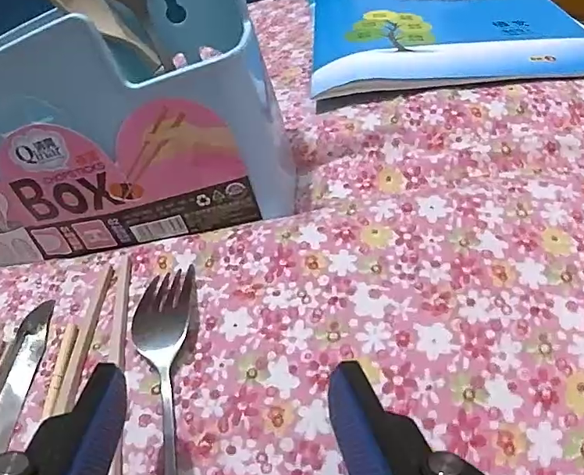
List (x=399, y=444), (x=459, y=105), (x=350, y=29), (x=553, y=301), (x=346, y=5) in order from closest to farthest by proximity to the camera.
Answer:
(x=399, y=444) → (x=553, y=301) → (x=459, y=105) → (x=350, y=29) → (x=346, y=5)

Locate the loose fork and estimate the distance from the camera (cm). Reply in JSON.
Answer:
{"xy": [165, 334], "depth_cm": 16.6}

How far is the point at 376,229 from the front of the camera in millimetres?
186

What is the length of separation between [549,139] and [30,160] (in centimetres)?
24.0

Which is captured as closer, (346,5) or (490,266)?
(490,266)

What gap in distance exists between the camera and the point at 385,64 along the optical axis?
0.258 meters

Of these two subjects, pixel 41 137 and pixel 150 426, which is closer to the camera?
pixel 150 426

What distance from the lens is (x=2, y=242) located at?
0.753ft

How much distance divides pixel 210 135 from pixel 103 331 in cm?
9.1

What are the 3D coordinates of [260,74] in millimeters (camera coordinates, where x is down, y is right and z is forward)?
(-69, -12, 195)

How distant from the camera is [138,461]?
13.8 centimetres

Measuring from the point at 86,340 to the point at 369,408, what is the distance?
129mm

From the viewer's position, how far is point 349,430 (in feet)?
0.339

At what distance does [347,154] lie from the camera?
24.5 centimetres

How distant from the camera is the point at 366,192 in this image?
0.227 m

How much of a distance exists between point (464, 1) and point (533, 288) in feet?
0.903

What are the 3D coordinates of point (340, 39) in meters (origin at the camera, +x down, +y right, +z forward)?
(-0.129, 0.035, 0.296)

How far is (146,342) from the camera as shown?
16.5 centimetres
